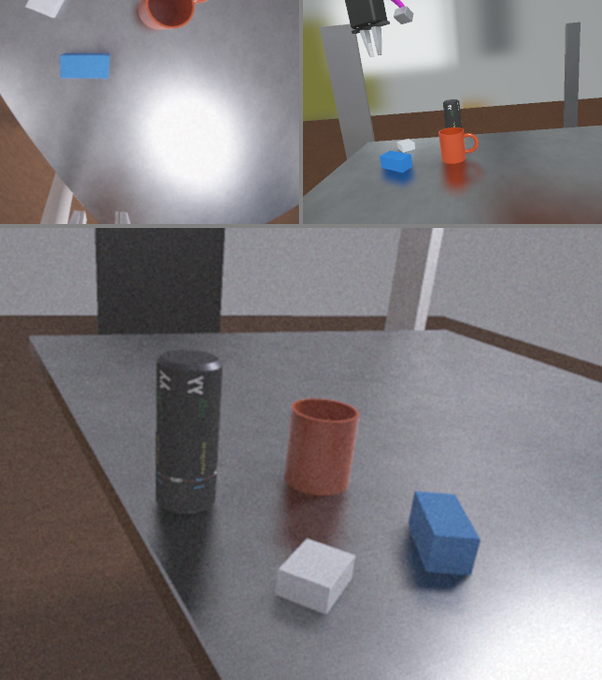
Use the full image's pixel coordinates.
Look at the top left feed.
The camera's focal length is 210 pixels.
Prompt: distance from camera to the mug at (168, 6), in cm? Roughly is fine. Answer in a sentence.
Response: The mug at (168, 6) appears at a camera distance of 32 cm.

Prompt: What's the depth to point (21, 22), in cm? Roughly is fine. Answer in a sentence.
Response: The camera is separated from point (21, 22) by 29 cm.

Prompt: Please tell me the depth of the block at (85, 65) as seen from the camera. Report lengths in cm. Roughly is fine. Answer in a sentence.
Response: The distance between the lens and the block at (85, 65) is 31 cm.

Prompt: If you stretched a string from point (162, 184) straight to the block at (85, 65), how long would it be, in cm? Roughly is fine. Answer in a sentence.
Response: The actual distance between point (162, 184) and the block at (85, 65) is close to 31 cm.

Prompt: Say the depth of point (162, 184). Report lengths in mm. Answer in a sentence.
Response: Point (162, 184) lies at roughly 460 mm from the camera.

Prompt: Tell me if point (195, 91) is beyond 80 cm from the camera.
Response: no

